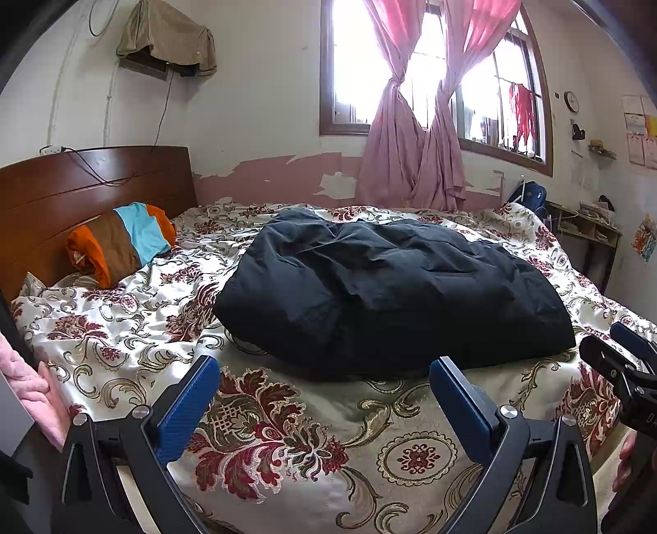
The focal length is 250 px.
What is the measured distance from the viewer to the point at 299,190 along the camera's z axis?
4.896ft

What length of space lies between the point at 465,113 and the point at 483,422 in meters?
1.866

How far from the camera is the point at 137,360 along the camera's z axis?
11.42 inches

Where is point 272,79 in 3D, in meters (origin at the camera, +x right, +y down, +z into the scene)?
(-0.329, -1.302, 1.179)

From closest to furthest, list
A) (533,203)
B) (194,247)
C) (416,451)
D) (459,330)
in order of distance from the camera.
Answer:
(416,451) < (459,330) < (194,247) < (533,203)

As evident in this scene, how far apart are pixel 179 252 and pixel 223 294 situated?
0.769 metres

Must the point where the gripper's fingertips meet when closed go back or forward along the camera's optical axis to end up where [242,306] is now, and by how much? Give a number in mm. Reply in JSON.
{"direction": "forward", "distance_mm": 116}

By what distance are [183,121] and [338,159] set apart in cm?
111.1

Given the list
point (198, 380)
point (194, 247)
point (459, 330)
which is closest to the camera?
point (198, 380)

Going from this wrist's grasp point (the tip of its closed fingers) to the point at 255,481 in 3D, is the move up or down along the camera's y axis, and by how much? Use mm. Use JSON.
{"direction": "down", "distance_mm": 137}

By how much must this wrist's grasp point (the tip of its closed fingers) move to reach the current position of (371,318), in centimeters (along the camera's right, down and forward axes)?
(5.0, 0.1, 13.7)

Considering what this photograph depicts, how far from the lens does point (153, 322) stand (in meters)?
0.456

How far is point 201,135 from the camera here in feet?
4.391

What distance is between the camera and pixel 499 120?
118.5 centimetres

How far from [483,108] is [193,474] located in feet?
6.923

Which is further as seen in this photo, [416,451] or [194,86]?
[194,86]

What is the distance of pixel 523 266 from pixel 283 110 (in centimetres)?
152.5

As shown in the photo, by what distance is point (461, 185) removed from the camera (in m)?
1.310

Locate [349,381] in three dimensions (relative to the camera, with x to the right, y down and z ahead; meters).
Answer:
(0.031, 0.119, 0.298)

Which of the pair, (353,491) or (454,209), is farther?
(454,209)

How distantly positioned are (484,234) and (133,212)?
1637 mm

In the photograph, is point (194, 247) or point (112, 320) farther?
point (194, 247)

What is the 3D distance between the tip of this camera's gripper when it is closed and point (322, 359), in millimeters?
141

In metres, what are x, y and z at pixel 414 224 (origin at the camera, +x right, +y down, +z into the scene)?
(0.164, -0.112, 0.431)

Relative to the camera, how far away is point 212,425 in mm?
204

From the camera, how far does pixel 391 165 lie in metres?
1.321

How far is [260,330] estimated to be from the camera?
0.251 m
